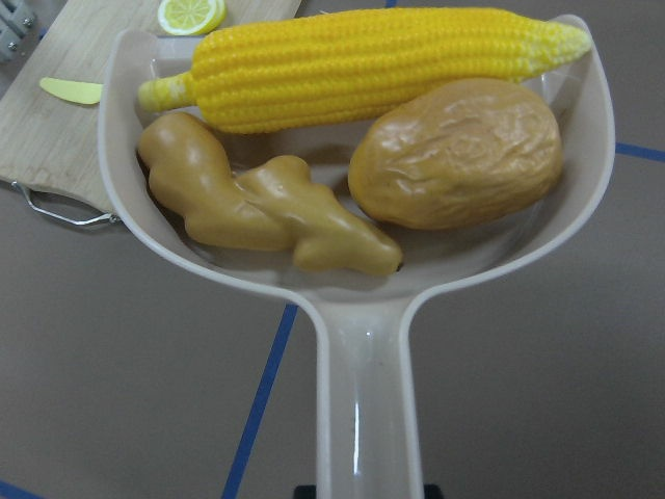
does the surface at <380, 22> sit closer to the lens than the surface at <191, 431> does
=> Yes
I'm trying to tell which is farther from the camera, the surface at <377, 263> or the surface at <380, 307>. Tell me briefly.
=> Looks like the surface at <377, 263>.
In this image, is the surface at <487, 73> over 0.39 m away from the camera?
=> No
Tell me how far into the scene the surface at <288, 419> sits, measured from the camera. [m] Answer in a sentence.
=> It's about 0.353 m away.
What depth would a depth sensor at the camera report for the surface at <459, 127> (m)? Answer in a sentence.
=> Its depth is about 0.183 m.
